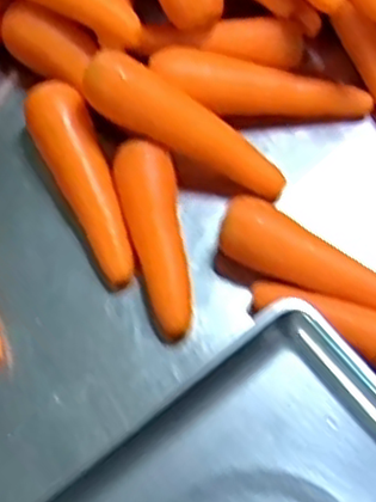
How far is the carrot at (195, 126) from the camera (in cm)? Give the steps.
Edges: (87, 67), (279, 195)
Real span ≈ 16.8 cm
Span in the image = √((279 − 87)² + (195 − 67)²) = 231 px
Focal length ≈ 760 px
Depth = focal length × real span ÷ span in the image = 760 × 16.8 ÷ 231 = 55.3 cm
